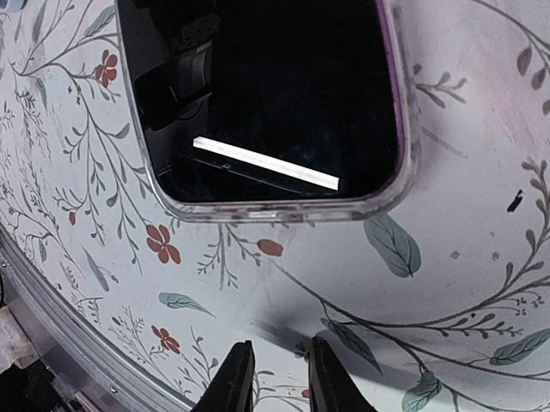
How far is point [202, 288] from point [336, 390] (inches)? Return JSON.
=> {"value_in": 2.5}
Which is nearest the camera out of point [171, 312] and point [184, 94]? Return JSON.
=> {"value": "point [184, 94]"}
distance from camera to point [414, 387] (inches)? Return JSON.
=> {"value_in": 3.2}
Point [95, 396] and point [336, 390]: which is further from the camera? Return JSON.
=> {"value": "point [95, 396]"}
